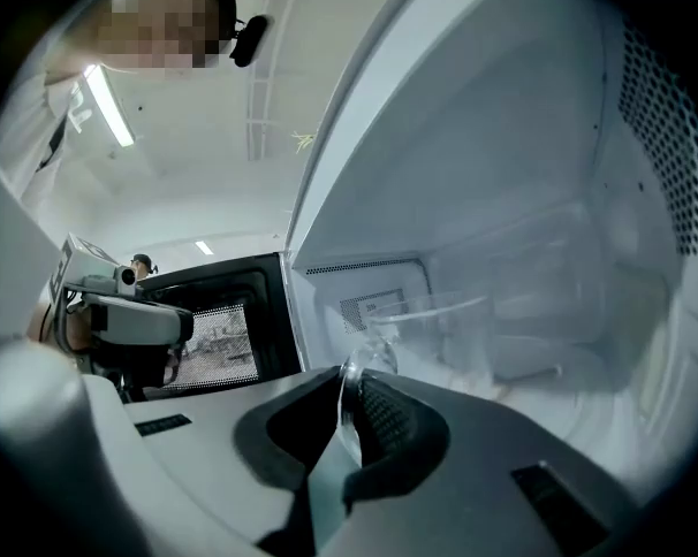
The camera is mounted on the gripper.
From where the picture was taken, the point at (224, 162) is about 211 centimeters away.
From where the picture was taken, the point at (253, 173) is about 230 centimeters away.
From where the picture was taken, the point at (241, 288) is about 21 centimeters away.
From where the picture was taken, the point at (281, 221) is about 248 centimeters away.
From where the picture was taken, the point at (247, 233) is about 229 centimeters away.
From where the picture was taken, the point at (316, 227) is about 12 centimeters away.
